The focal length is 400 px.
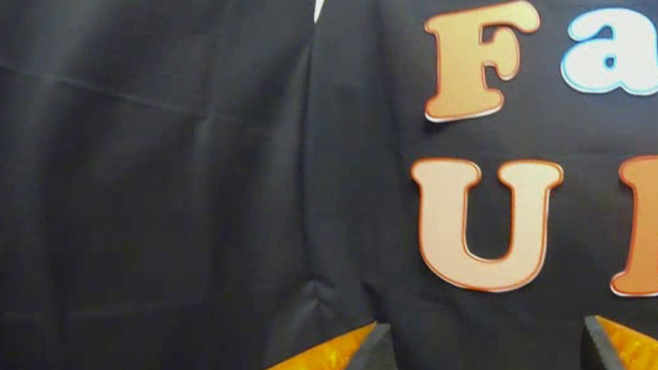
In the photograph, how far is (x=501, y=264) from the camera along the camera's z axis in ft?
2.261

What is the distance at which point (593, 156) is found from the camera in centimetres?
59.7

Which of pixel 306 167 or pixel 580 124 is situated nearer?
pixel 580 124

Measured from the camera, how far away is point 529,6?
0.711 metres

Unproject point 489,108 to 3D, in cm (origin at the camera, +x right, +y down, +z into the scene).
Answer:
(32.1, -17.8, 73.9)

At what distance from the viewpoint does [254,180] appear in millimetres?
828

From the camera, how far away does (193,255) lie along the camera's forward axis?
677mm

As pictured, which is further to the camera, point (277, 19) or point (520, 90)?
point (277, 19)

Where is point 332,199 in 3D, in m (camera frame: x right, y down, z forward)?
(0.006, 0.039, 0.927)

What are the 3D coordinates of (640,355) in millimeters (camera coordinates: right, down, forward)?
(87, 66, 84)

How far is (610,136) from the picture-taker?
57.8 cm

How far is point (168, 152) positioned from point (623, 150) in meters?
0.817

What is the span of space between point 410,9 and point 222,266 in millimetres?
804

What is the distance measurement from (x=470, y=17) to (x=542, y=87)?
275mm

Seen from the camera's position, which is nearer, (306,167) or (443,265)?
(443,265)

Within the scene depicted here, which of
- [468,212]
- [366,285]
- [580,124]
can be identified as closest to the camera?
[580,124]

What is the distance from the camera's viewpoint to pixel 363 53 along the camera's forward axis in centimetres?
95.0

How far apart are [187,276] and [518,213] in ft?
2.040

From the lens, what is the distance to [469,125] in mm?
762

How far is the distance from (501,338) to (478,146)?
44.9cm

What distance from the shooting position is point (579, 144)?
2.018 feet

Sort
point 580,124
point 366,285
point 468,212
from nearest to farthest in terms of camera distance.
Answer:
point 580,124
point 468,212
point 366,285

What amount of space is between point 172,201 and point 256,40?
0.458 m
